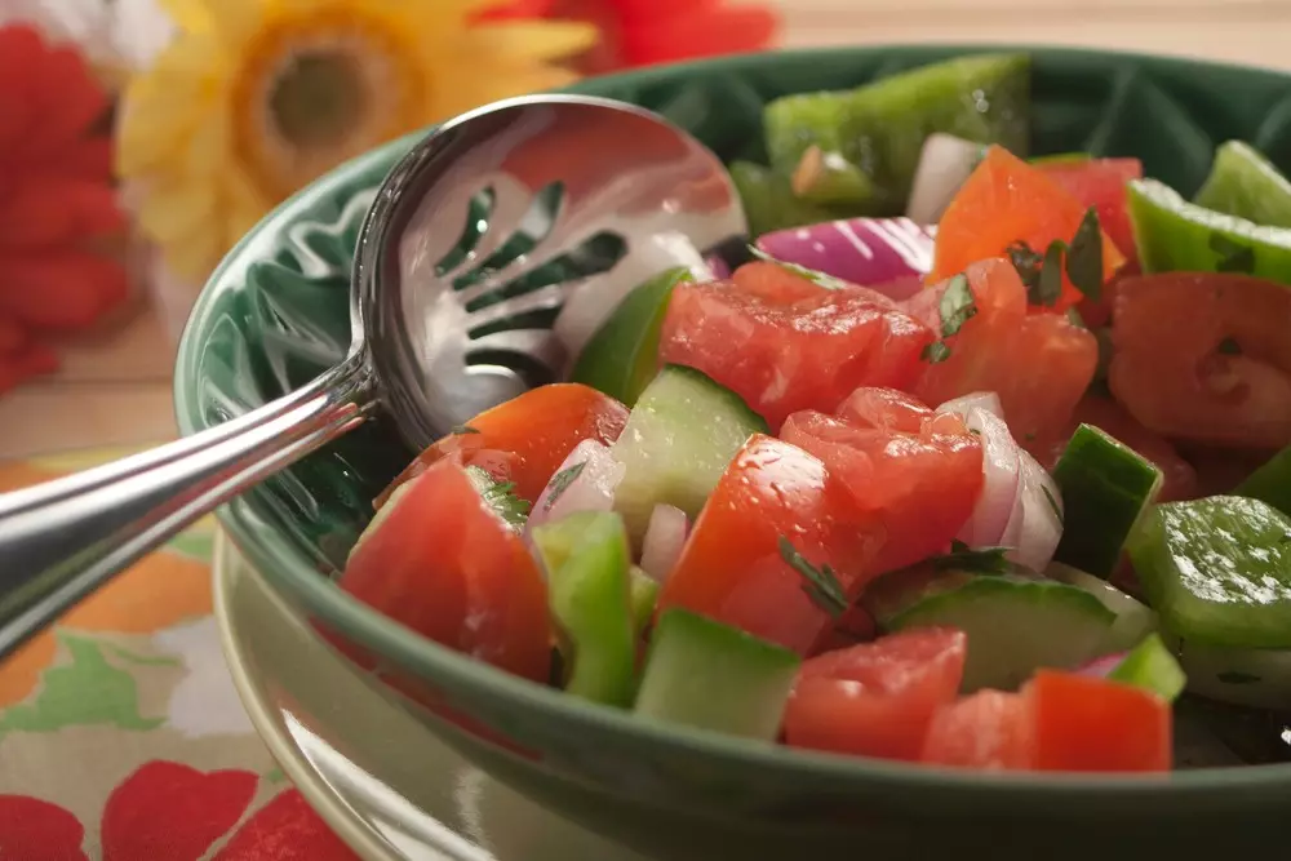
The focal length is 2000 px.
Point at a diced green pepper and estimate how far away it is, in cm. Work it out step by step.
Location: (593, 604)
Edges: (577, 514), (608, 702)
Apparent size = sqrt((608 - 577)**2 + (702 - 514)**2) = 191 px
True size ~ 1.9 cm
Depth = focal length * true size / apparent size = 2000 * 1.9 / 191 = 19.9 cm
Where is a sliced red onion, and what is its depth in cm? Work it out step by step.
Location: (856, 249)
Edges: (757, 244), (931, 253)
Apparent size = sqrt((931 - 757)**2 + (253 - 244)**2) = 174 px
True size ~ 2.4 cm
Depth = focal length * true size / apparent size = 2000 * 2.4 / 174 = 27.6 cm
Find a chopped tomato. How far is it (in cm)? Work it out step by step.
Location: (792, 338)
Edges: (665, 325), (918, 354)
Apparent size = sqrt((918 - 665)**2 + (354 - 325)**2) = 255 px
True size ~ 3.0 cm
Depth = focal length * true size / apparent size = 2000 * 3.0 / 255 = 23.5 cm
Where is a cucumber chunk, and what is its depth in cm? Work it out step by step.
Location: (996, 621)
Edges: (864, 595), (1104, 639)
Apparent size = sqrt((1104 - 864)**2 + (639 - 595)**2) = 244 px
True size ~ 2.5 cm
Depth = focal length * true size / apparent size = 2000 * 2.5 / 244 = 20.5 cm
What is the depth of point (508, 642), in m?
0.20
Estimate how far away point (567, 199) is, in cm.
28.2
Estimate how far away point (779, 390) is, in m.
0.24
